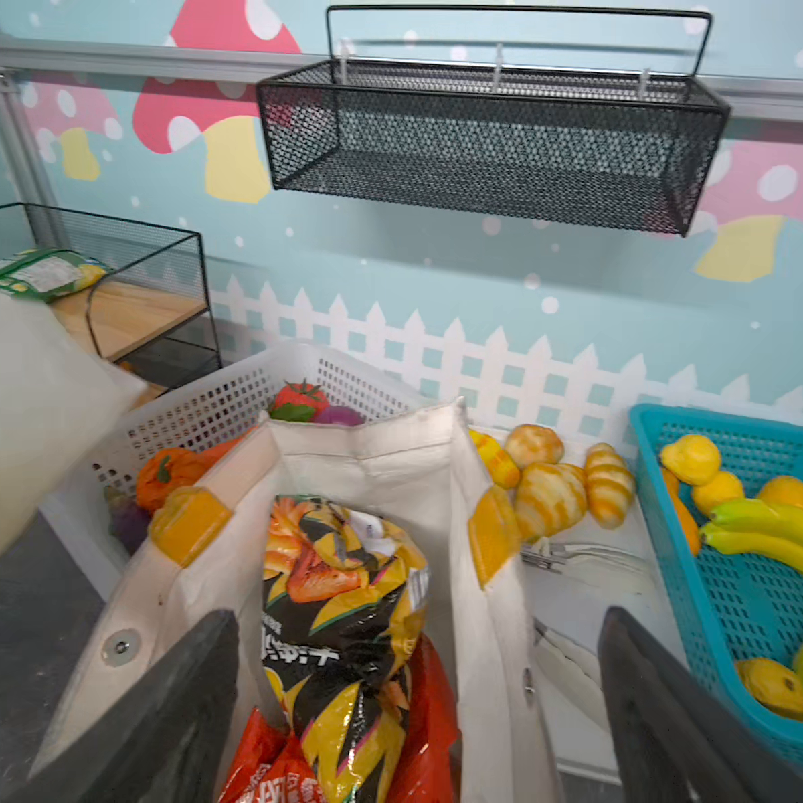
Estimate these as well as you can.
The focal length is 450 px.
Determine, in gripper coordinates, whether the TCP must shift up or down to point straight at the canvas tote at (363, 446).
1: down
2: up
1: down
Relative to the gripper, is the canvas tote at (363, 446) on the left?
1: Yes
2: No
1: Yes
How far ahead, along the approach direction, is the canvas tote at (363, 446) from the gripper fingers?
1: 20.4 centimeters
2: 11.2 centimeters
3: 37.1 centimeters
1: 20.4 centimeters
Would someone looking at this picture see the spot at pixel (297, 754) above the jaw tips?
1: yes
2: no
2: no
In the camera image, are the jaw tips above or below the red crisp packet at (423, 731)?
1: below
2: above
2: above
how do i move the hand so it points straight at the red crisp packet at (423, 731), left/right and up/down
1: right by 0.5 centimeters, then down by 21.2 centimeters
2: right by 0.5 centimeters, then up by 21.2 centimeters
1: right by 0.5 centimeters, then down by 21.2 centimeters
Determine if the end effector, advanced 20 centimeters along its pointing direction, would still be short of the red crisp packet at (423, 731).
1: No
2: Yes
1: No
